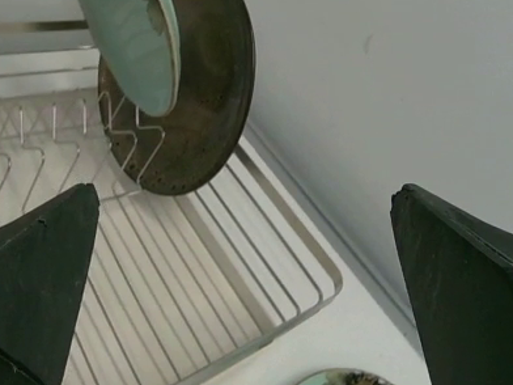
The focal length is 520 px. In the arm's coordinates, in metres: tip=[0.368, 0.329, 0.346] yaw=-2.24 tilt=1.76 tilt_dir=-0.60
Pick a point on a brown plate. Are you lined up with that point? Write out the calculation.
Brown plate: pixel (206, 123)
Where the gripper would land if lowered vertically: below the picture
Offset right in the picture ≈ 0.028 m
Offset up in the picture ≈ 0.274 m
Picture right, in the arm's axes = (cos(yaw), sin(yaw)) = (cos(-2.24), sin(-2.24)) = (-0.620, -0.784)
Picture up, in the arm's axes = (-sin(yaw), cos(yaw)) = (0.784, -0.620)
Move = offset right × picture right + offset up × picture up = 0.028 × (-0.620, -0.784) + 0.274 × (0.784, -0.620) = (0.197, -0.192) m
Goal = tip + move = (0.368, 0.329) + (0.197, -0.192) = (0.565, 0.137) m
Distance to move = √(0.197² + (-0.192)²) = 0.275 m
Lined up (within 0.02 m)? 0.275 ≥ 0.02, so no
